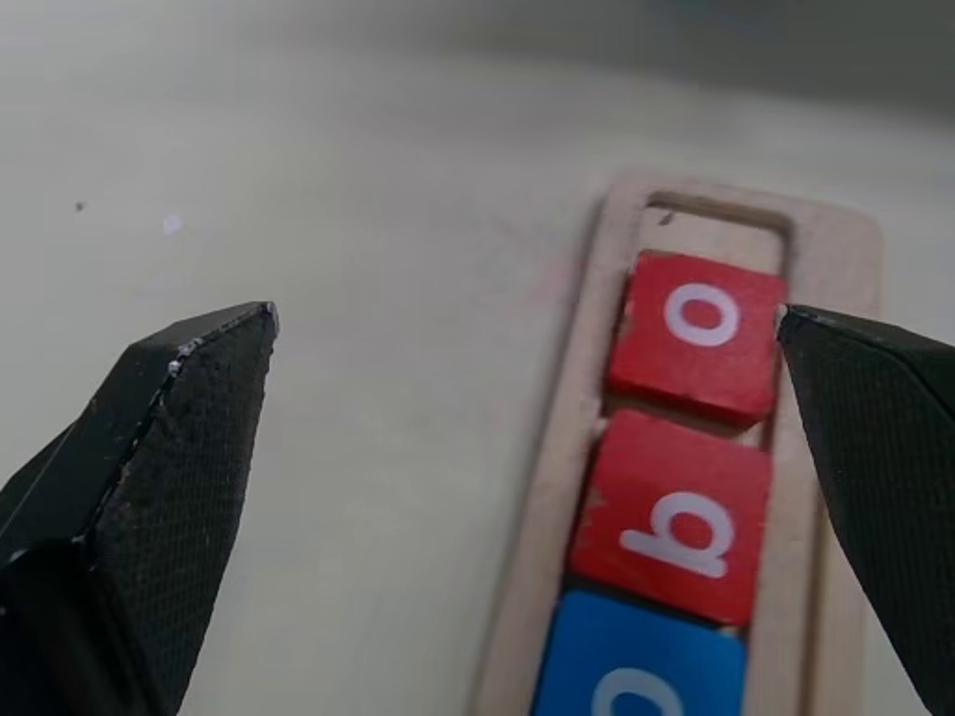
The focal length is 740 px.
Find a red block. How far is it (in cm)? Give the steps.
Position in the image: (673, 516)
Edge pixels: (590, 489), (760, 543)
Span in the image = √((760 - 590)² + (543 - 489)²) = 178 px
Physical span ≈ 3.0 cm
Depth = focal length × physical span / span in the image = 740 × 3.0 / 178 = 12.5 cm
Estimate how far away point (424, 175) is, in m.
0.172
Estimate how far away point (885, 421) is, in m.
0.077
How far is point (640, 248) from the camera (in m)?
0.161
